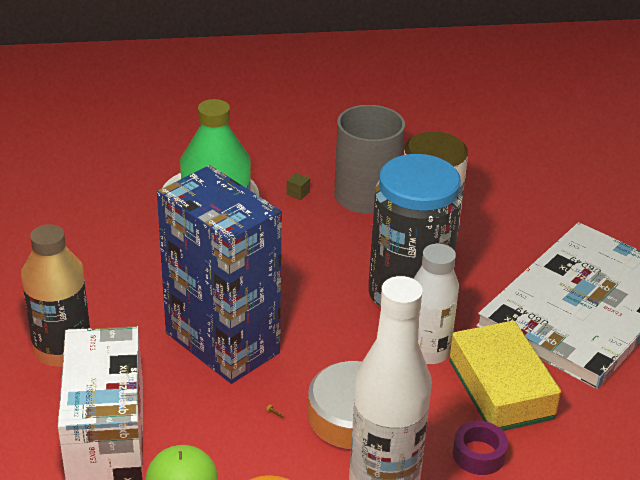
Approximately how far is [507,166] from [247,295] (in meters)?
0.47

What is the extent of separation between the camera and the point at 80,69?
159.2cm

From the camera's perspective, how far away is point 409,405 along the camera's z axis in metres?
0.93

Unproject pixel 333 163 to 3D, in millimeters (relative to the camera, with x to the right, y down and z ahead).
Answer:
(16, -91, 1437)

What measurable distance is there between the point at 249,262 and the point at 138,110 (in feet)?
1.67

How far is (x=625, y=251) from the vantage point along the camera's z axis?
1.29m

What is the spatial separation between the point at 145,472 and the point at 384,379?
0.26 metres

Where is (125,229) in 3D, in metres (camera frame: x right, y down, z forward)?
(-0.212, -0.011, 1.324)

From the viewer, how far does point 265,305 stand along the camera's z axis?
44.07 inches

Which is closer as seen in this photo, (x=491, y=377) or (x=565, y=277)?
(x=491, y=377)

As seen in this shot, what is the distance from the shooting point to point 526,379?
110.3cm

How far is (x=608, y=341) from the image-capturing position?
117.8cm

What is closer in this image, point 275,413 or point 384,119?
point 275,413

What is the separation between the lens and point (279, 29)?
1.68 meters

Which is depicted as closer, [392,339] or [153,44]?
[392,339]

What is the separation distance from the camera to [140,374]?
1.09 meters

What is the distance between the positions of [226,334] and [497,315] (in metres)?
0.28
